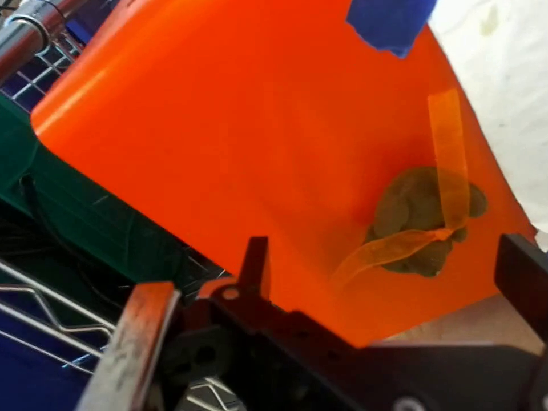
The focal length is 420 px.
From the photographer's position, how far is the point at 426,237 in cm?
19.1

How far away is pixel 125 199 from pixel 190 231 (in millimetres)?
33

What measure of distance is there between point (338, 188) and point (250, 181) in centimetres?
4.1

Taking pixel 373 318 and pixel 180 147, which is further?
pixel 373 318

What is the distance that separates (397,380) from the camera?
0.230 feet

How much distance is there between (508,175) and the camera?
0.188 metres

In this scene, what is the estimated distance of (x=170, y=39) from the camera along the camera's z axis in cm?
15.6

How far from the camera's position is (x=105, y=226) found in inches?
16.33

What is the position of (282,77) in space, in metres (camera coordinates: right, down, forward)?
(0.003, -0.050, 0.162)

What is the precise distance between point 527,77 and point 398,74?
52 mm

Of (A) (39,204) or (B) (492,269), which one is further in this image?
(A) (39,204)

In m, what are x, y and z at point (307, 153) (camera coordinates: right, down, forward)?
(0.015, -0.023, 0.184)

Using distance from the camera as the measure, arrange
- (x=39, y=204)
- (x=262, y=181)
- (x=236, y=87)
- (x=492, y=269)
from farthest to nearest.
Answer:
1. (x=39, y=204)
2. (x=492, y=269)
3. (x=262, y=181)
4. (x=236, y=87)

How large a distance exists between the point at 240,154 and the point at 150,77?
46 mm

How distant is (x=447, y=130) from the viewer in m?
0.167

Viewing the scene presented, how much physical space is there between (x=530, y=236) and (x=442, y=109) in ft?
0.344

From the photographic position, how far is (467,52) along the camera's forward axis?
154 millimetres

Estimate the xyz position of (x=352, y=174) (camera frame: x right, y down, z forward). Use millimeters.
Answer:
(36, -14, 191)

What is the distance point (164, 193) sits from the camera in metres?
0.194

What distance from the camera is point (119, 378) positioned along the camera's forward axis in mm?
83

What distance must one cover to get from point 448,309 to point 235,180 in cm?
16.9

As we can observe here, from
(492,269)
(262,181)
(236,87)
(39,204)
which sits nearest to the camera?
(236,87)

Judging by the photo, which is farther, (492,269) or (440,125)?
(492,269)
